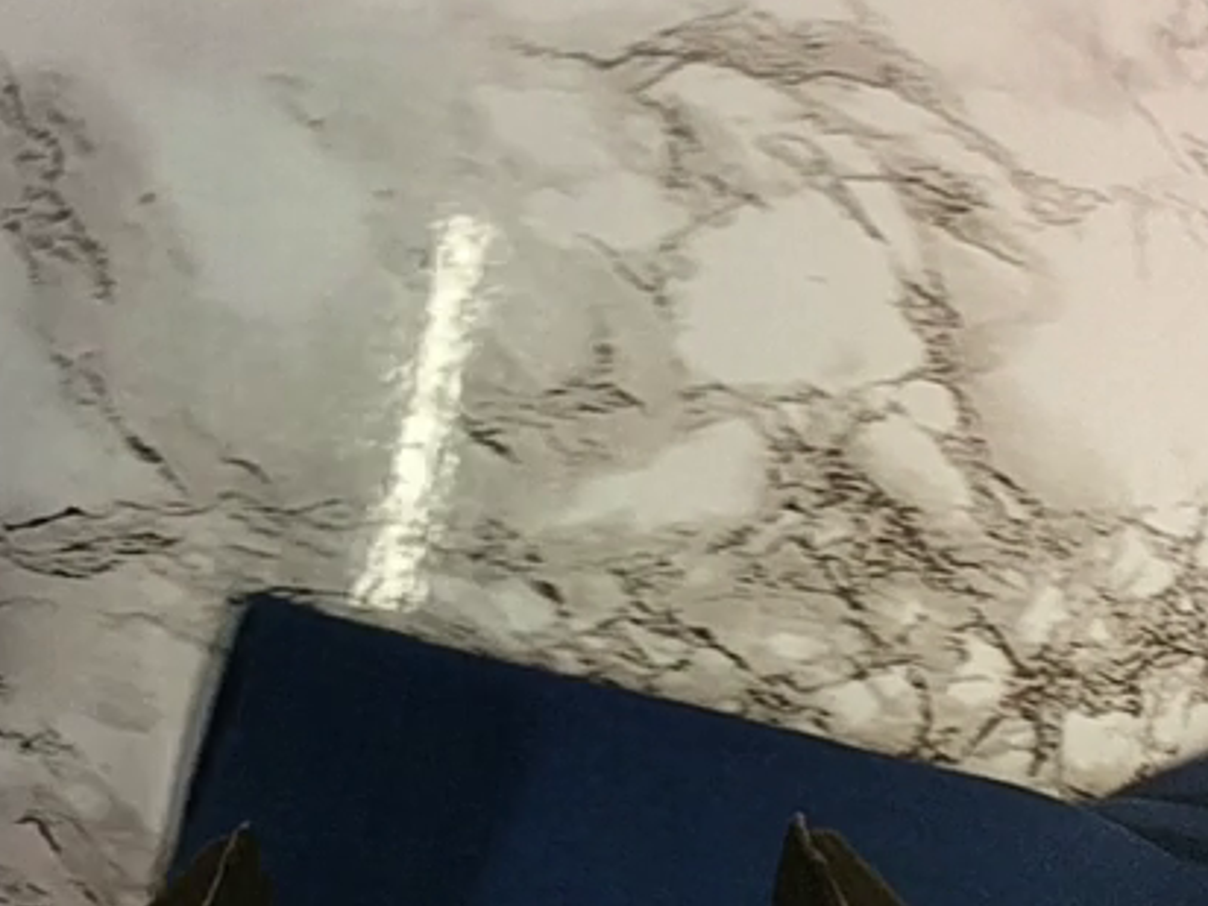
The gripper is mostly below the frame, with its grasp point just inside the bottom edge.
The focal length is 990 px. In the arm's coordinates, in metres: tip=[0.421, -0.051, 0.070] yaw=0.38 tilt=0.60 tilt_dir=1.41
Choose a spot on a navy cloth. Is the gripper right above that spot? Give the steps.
Navy cloth: pixel (517, 860)
Spot straight below the gripper: (399, 737)
Offset right in the image ~ 0.020 m
Offset up in the image ~ -0.024 m
Image right, in the arm's axes = (cos(yaw), sin(yaw)) = (cos(0.38), sin(0.38)) = (0.929, 0.371)
Image up, in the arm's axes = (-sin(yaw), cos(yaw)) = (-0.371, 0.929)
Move = offset right * image right + offset up * image up = 0.020 * (0.929, 0.371) + (-0.024) * (-0.371, 0.929) = (0.027, -0.015) m
Goal = tip + move = (0.421, -0.051) + (0.027, -0.015) = (0.448, -0.066) m
Length of the move = sqrt(0.027**2 + (-0.015)**2) = 0.031 m
Lined up (within 0.02 m)? 0.031 >= 0.02, so no
